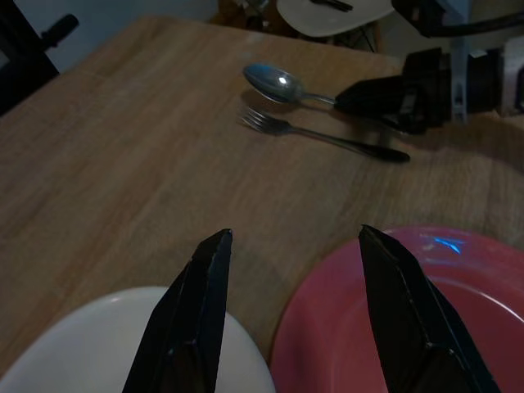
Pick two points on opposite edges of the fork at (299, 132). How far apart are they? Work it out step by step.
True span ≈ 16.8 cm
Opposite edges: (241, 115), (401, 162)
Apparent span = √((401 − 241)² + (162 − 115)²) = 167 px
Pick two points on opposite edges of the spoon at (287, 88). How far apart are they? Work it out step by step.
True span ≈ 2.9 cm
Opposite edges: (281, 102), (294, 76)
Apparent span = √((294 − 281)² + (102 − 76)²) = 29 px
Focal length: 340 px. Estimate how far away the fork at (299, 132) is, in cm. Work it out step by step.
Depth = focal length × true span / apparent span = 340 × 16.8 / 167 = 34.2 cm
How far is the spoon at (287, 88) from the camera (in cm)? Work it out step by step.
Depth = focal length × true span / apparent span = 340 × 2.9 / 29 = 34.0 cm
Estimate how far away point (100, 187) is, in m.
0.33
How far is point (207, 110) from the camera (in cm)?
37.3
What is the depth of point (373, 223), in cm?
27.0
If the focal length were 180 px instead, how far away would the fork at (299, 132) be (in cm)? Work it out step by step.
Depth = focal length × true span / apparent span = 180 × 16.8 / 167 = 18.1 cm
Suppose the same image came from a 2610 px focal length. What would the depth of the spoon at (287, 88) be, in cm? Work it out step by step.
Depth = focal length × true span / apparent span = 2610 × 2.9 / 29 = 261.0 cm
